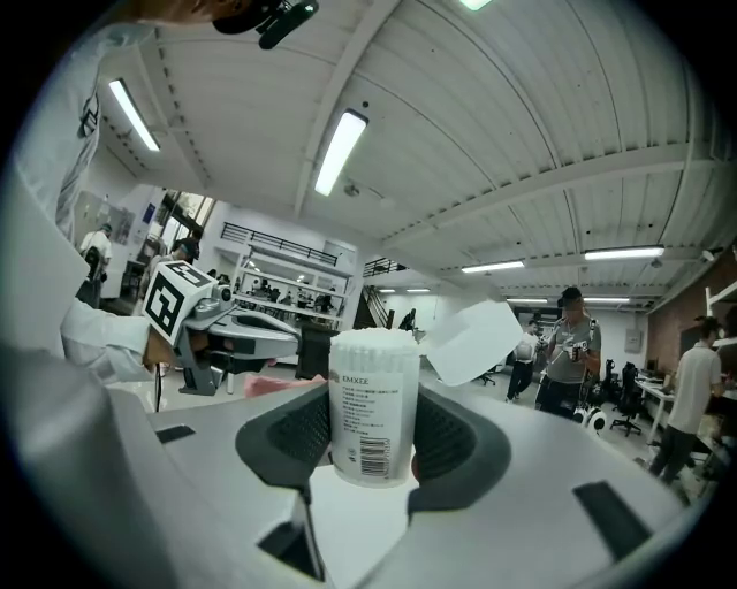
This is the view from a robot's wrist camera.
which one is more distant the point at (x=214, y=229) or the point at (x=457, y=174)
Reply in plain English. The point at (x=214, y=229) lies farther out.
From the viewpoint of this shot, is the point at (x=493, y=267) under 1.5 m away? No
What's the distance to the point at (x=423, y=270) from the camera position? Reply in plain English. 5.00 m or so.
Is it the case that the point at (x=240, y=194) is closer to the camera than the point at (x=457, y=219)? No
